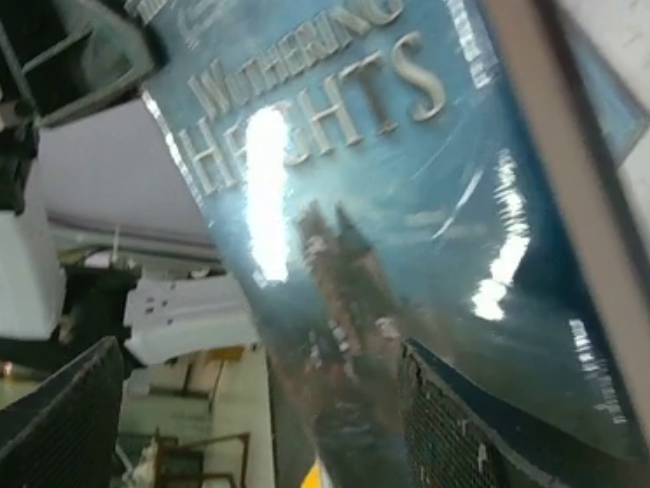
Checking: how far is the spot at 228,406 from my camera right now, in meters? 5.781 m
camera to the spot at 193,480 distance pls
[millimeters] 5125 mm
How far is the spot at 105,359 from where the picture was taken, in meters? 0.128 m
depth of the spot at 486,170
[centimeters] 14.4 cm
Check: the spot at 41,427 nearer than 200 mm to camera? Yes
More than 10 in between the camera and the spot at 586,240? No
